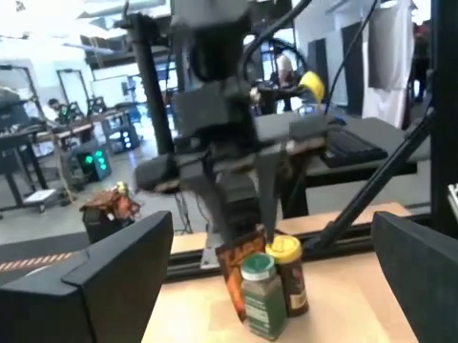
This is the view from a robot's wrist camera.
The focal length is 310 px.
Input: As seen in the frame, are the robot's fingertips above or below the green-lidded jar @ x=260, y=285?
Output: above
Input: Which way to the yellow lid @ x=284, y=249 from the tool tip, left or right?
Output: right
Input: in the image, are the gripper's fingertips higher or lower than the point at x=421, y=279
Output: higher
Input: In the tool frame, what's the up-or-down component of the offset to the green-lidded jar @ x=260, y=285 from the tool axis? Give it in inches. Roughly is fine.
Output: 8 inches down
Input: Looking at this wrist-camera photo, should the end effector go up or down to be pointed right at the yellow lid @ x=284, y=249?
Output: down
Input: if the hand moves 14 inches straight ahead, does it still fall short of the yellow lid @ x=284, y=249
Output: nope
